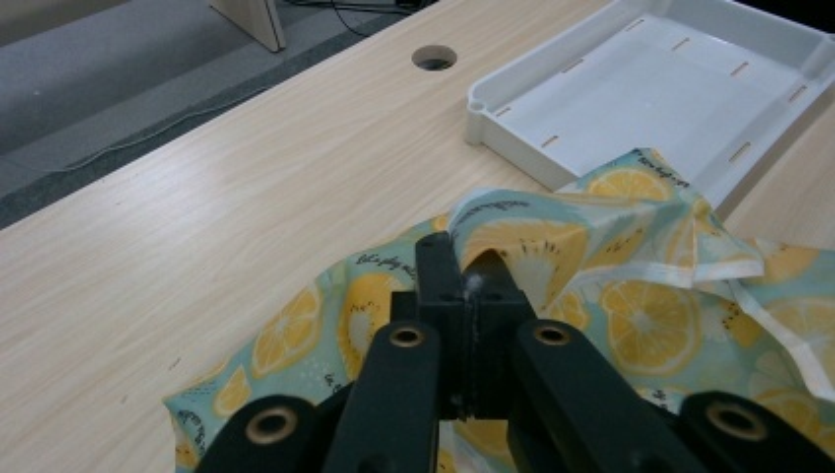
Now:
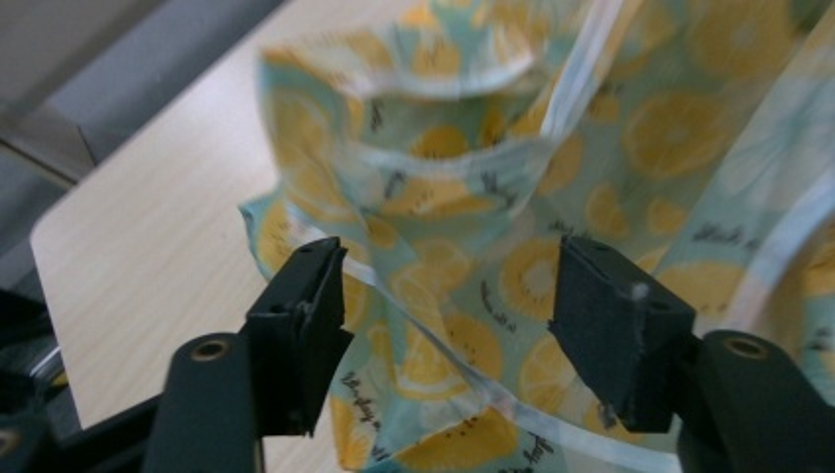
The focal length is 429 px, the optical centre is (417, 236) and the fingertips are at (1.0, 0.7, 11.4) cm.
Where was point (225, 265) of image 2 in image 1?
[116, 447]
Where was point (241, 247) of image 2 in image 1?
[143, 424]
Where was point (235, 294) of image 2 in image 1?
out of view
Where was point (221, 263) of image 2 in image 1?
[113, 441]
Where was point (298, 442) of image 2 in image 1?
out of view
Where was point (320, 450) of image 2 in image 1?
out of view
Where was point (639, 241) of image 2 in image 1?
out of view
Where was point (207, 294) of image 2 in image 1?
out of view
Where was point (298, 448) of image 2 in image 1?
out of view
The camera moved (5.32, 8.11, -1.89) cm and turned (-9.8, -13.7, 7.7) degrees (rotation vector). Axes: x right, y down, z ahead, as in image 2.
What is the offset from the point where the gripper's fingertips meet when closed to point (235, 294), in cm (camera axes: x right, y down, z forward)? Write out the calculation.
Same point in image 1: out of view, so can't triangulate
Depth by eye: about 30.9 cm
Right of the camera = (x - centre x) * depth / focal length = (235 - 417) * 30.9 / 429 = -13.1 cm
Down from the camera = (y - centre y) * depth / focal length = (294 - 236) * 30.9 / 429 = 4.2 cm
Offset = (right, down, depth) - fingertips = (-13.1, 4.2, 30.9) - (1.0, 0.7, 11.4) = (-14.1, 3.5, 19.5) cm
Between the fingers? no
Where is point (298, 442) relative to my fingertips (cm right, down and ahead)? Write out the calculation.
Same point in image 1: out of view, so can't triangulate
Depth by eye: about 24.7 cm
Right of the camera = (x - centre x) * depth / focal length = (298 - 417) * 24.7 / 429 = -6.9 cm
Down from the camera = (y - centre y) * depth / focal length = (442 - 236) * 24.7 / 429 = 11.9 cm
Offset = (right, down, depth) - fingertips = (-6.9, 11.9, 24.7) - (1.0, 0.7, 11.4) = (-7.9, 11.2, 13.3) cm
Between the fingers? no
